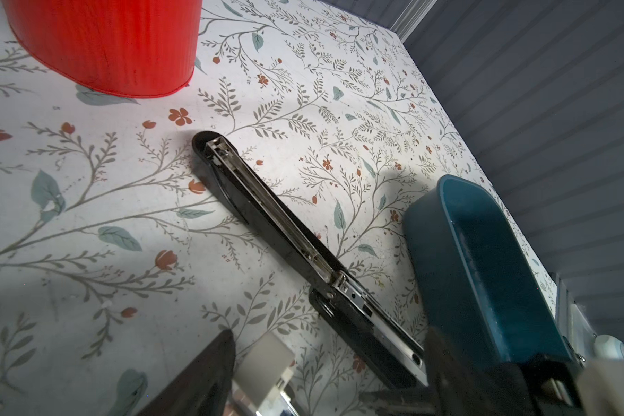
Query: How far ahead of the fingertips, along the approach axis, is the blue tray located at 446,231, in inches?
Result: 5.4 in
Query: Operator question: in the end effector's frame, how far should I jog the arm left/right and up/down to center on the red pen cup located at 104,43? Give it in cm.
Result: 13.4 cm to the left, then 10.7 cm up
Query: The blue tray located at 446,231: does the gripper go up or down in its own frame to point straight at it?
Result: down
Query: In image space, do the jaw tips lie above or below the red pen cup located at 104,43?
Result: below
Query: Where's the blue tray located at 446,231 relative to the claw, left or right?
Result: right
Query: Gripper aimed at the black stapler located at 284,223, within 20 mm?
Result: no
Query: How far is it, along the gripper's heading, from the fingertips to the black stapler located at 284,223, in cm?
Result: 8.8 cm
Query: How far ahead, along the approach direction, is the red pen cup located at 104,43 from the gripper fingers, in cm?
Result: 10.8 cm
